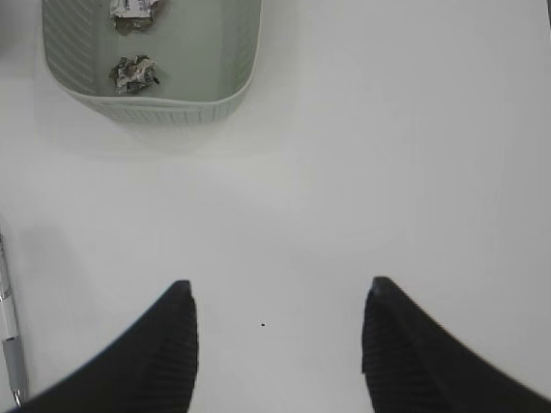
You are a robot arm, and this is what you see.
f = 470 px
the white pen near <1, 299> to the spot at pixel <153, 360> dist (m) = 0.369
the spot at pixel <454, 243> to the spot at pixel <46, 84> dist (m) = 0.394
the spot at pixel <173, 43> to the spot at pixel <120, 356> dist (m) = 0.401
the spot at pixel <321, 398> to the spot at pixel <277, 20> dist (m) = 0.344
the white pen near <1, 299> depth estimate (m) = 0.389
